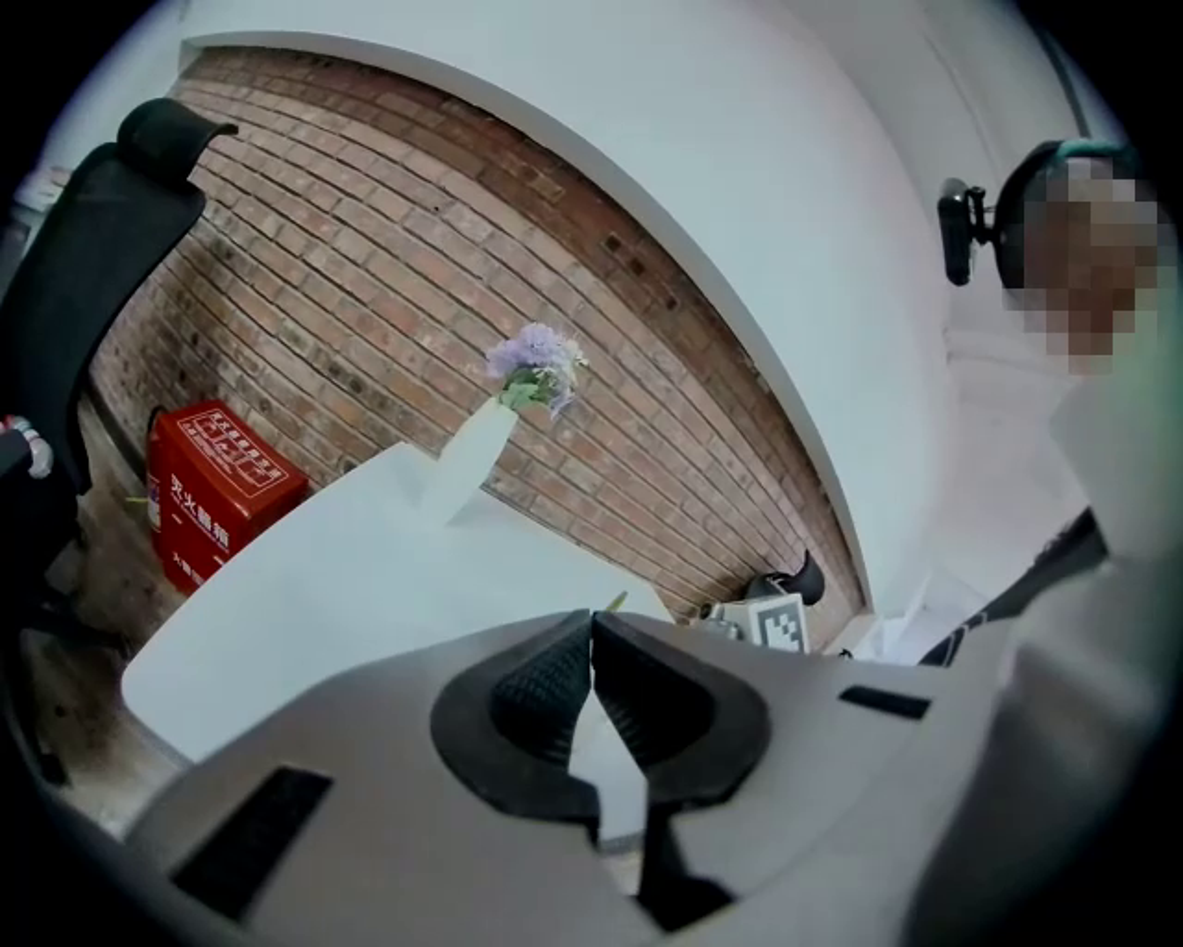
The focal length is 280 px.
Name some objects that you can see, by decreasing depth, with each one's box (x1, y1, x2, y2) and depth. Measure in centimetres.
- white vase: [421, 398, 518, 525]; 37.9 cm
- purple flower bouquet: [486, 324, 588, 416]; 32.3 cm

